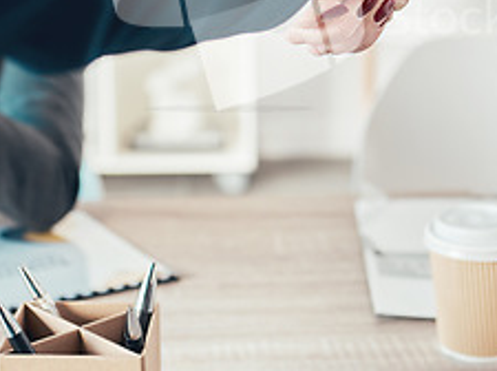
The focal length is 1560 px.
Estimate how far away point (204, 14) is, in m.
0.988
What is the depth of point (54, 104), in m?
1.706
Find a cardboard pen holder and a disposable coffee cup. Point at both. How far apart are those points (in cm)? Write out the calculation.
Cardboard pen holder: pixel (80, 338), depth ≈ 106.5 cm
Disposable coffee cup: pixel (480, 279), depth ≈ 119.8 cm
Gap in the image plane ≈ 28.4 cm
Depth gap = 119.8 - 106.5 = 13.3 cm
Distance = √(gap in the image plane² + depth gap²) = √(28.4² + 13.3²) = 31.4 cm
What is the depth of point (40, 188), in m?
1.474
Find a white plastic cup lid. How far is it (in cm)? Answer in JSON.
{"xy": [482, 232], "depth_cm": 119.7}
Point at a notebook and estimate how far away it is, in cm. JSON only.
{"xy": [411, 261], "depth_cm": 138.7}
